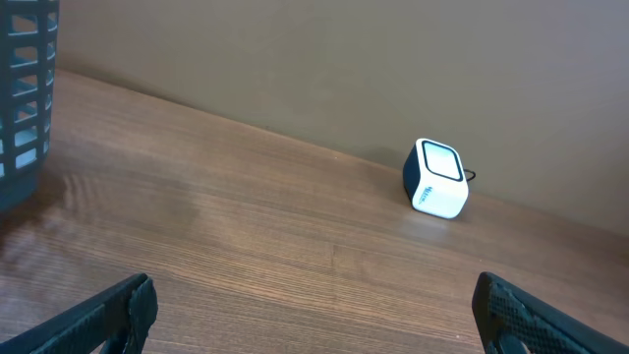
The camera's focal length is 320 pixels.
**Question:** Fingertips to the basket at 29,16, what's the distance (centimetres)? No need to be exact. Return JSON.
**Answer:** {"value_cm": 29}

